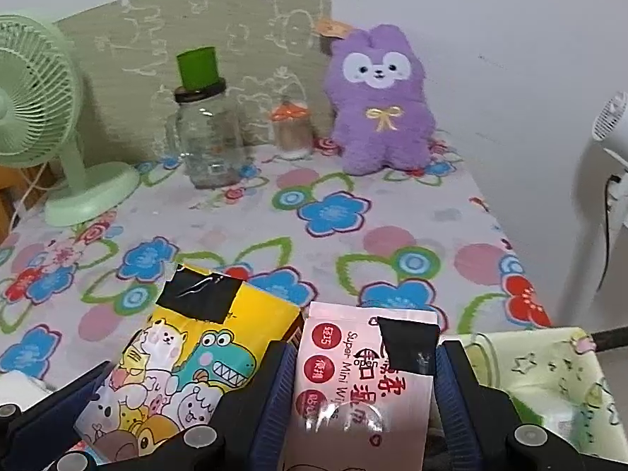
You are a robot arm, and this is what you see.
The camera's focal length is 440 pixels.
> If you're looking at the purple plush toy at (373, 83) in the image and want to look at the green desk fan at (15, 90) next, which way do you shift your gaze, right or left? Format: JSON
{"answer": "left"}
> After a left-right flip of the image, is the green desk fan at (15, 90) to the right or left of the purple plush toy at (373, 83)? Format: JSON
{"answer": "right"}
